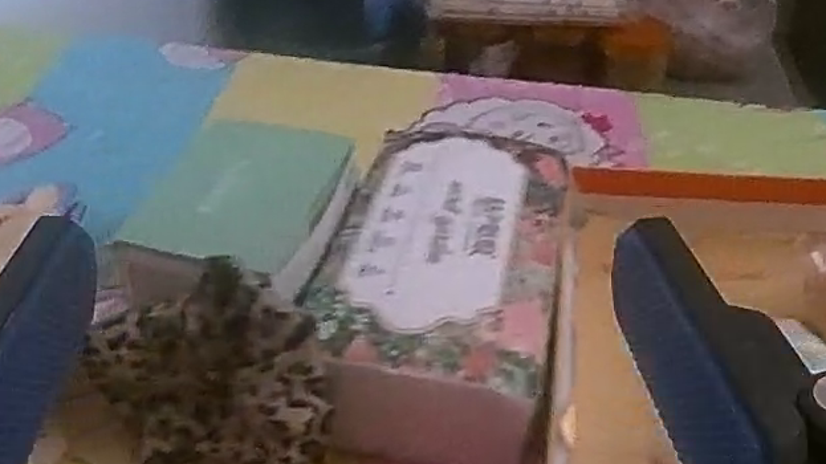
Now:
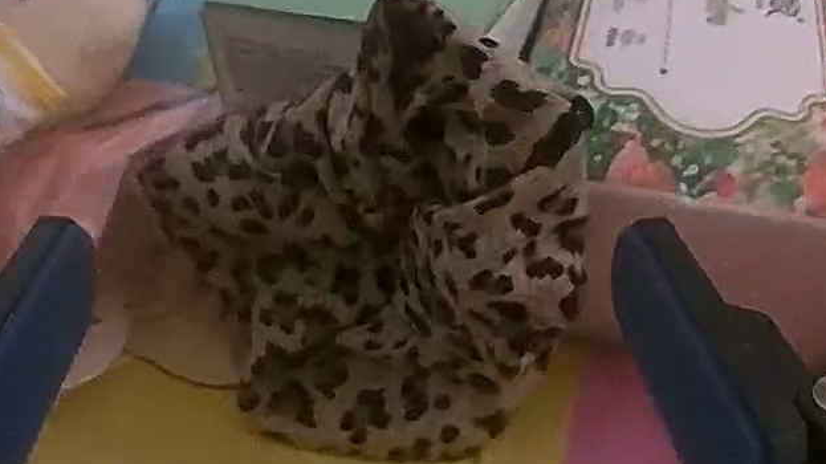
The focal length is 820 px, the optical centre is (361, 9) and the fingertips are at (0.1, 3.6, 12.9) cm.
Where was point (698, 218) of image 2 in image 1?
[396, 379]
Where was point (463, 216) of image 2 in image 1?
[251, 374]
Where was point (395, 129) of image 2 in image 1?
[219, 326]
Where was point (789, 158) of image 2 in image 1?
[457, 346]
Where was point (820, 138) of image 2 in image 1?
[482, 334]
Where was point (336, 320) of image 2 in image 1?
[194, 434]
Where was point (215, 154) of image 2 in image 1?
[120, 334]
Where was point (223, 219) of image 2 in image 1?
[125, 373]
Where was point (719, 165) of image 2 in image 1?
[411, 350]
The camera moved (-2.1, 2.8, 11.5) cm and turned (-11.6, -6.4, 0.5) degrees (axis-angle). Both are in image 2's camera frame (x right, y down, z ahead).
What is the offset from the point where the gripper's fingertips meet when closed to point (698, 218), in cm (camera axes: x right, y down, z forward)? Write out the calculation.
Match in image 1: (396, 379)
Lens distortion: too large to triangulate
Depth ≈ 13.6 cm
Right of the camera ≈ 6.1 cm
Down from the camera ≈ 3.8 cm
Offset = (right, down, depth) - fingertips = (6.1, 3.8, 13.6) - (0.1, 3.6, 12.9) = (6.0, 0.2, 0.7) cm
Between the fingers? no
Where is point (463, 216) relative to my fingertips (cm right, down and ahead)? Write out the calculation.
Match in image 1: (251, 374)
Lens distortion: too large to triangulate
Depth ≈ 12.5 cm
Right of the camera = (x - centre x) × depth / focal length = (463 - 361) × 12.5 / 820 = 1.6 cm
Down from the camera = (y - centre y) × depth / focal length = (216 - 9) × 12.5 / 820 = 3.2 cm
Offset = (right, down, depth) - fingertips = (1.6, 3.2, 12.5) - (0.1, 3.6, 12.9) = (1.5, -0.4, -0.4) cm
Between the fingers? yes
